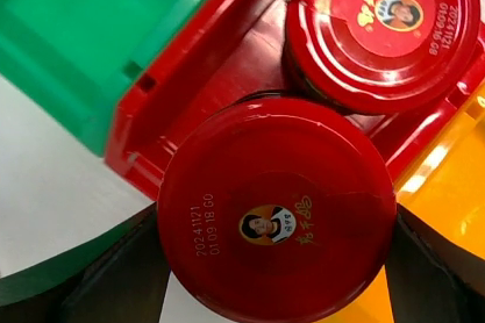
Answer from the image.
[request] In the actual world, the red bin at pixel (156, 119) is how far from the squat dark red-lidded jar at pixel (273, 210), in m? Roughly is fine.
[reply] 0.14 meters
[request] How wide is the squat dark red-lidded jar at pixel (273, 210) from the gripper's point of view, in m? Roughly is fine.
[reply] 0.06 meters
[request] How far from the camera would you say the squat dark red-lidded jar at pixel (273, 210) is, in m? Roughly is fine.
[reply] 0.12 meters
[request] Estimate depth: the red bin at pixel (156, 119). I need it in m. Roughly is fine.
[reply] 0.24 meters
